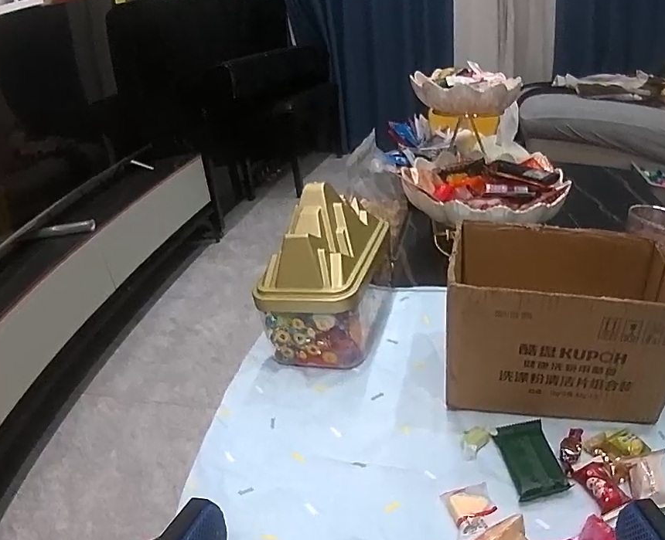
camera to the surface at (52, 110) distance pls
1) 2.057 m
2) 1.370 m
2
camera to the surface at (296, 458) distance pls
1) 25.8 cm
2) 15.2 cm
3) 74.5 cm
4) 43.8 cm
4
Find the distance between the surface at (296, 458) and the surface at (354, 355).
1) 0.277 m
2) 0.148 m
2
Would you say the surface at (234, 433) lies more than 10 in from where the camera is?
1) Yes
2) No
1
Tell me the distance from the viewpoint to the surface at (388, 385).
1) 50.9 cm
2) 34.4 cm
1
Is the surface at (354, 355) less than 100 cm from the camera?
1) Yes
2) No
1
